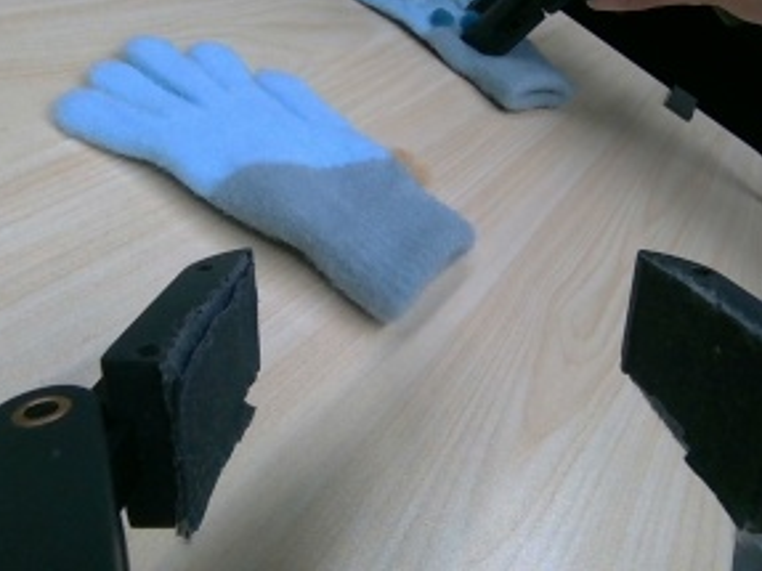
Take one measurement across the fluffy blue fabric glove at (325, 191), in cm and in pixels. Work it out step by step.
Real span: about 13.1 cm
Endpoints: (107, 61), (447, 264)
Span in pixels = sqrt((447 - 107)^2 + (264 - 61)^2) = 396 px
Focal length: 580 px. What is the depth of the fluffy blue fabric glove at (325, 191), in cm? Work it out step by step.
Distance from the camera = focal length * real span / span in pixels = 580 * 13.1 / 396 = 19.2 cm
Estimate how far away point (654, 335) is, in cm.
9.2
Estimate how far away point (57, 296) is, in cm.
13.9
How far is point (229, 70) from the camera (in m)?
0.212
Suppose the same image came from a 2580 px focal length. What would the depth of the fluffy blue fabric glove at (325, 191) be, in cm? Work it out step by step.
Distance from the camera = focal length * real span / span in pixels = 2580 * 13.1 / 396 = 85.3 cm
